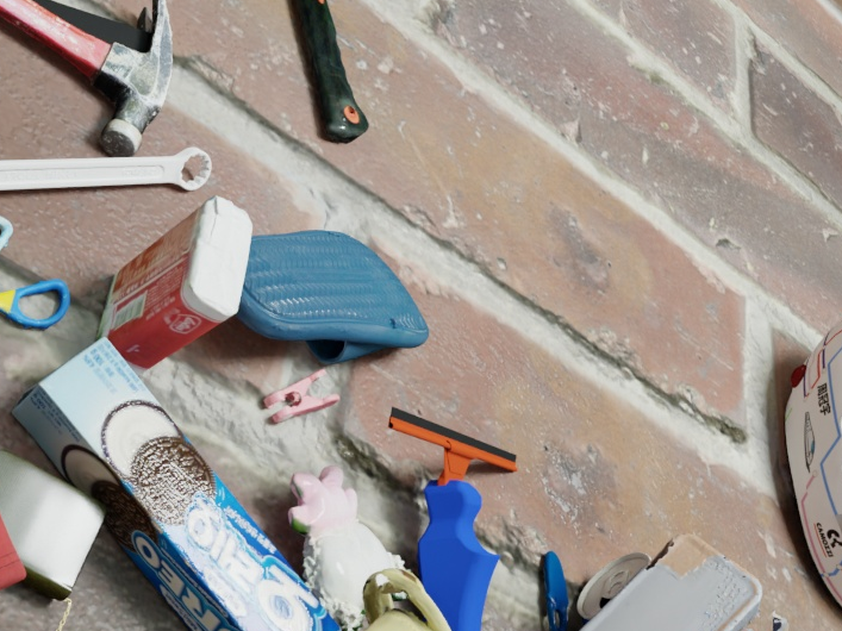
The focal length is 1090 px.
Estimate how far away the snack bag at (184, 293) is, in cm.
67.0
